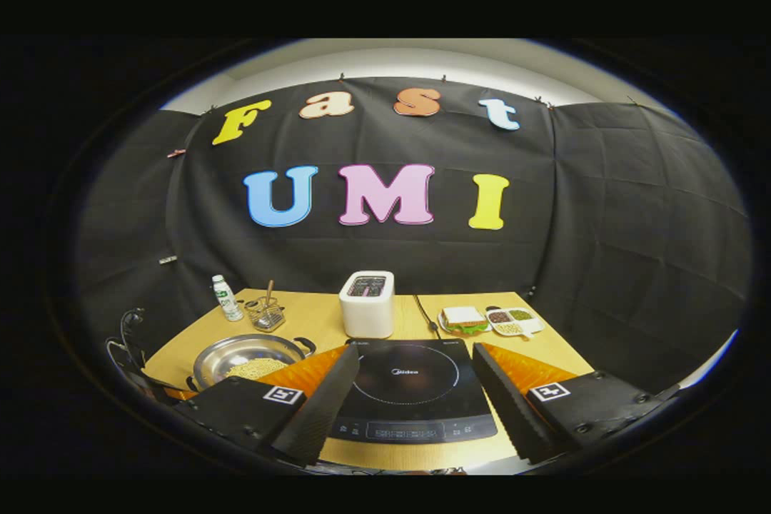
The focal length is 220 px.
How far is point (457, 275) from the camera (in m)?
0.863
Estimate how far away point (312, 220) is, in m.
0.712
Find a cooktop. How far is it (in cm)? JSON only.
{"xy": [420, 409], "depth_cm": 27.4}
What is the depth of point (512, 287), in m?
0.924
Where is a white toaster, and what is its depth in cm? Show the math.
Pixel: (365, 295)
Opposite edges: (340, 304), (392, 304)
Span in pixels = 392 − 340 = 52 px
Real span ≈ 12.0 cm
Distance from the camera = focal length × real span / span in pixels = 220 × 12.0 / 52 = 50.8 cm
